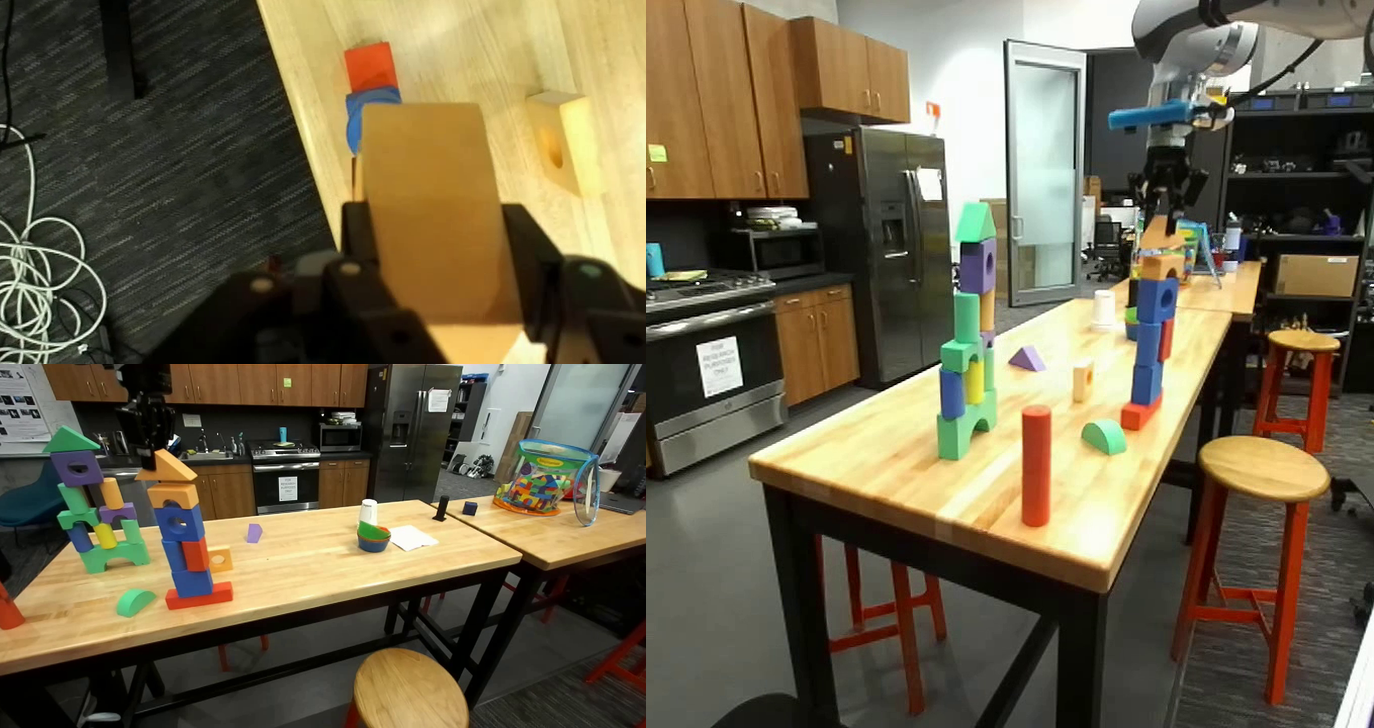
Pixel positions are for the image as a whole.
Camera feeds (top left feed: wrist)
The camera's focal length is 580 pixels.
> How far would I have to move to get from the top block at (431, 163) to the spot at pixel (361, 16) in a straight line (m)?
approx 0.345 meters
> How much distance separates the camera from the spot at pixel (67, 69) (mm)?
1444 millimeters, roughly.
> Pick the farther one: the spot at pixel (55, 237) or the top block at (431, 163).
Looks like the spot at pixel (55, 237).
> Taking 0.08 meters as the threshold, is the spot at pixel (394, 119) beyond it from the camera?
yes
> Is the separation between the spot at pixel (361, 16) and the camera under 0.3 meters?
no
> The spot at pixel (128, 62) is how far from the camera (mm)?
I'd say 1395 millimeters.
